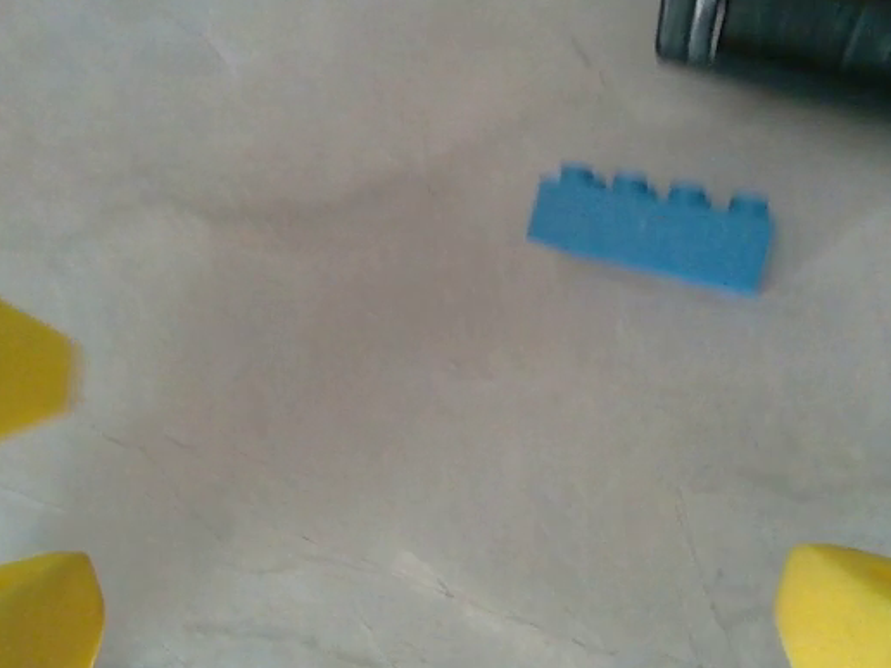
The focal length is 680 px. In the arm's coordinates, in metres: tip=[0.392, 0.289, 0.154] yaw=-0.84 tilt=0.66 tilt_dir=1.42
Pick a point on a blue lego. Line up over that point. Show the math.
Blue lego: at (593, 218)
Going straight down, the gripper lands at: (627, 451)
Gap right in the image ≈ -0.001 m
Gap up in the image ≈ 0.069 m
Image right, in the arm's axes = (cos(yaw), sin(yaw)) = (cos(-0.84), sin(-0.84)) = (0.667, -0.745)
Image up, in the arm's axes = (-sin(yaw), cos(yaw)) = (0.745, 0.667)
Move = gap right × image right + gap up × image up = -0.001 × (0.667, -0.745) + 0.069 × (0.745, 0.667) = (0.051, 0.047) m
Goal = tip + move = (0.392, 0.289) + (0.051, 0.047) = (0.443, 0.336) m
Distance to move = √(0.051² + 0.047²) = 0.069 m
Lined up before the move (within 0.02 m)? 0.069 ≥ 0.02, so no
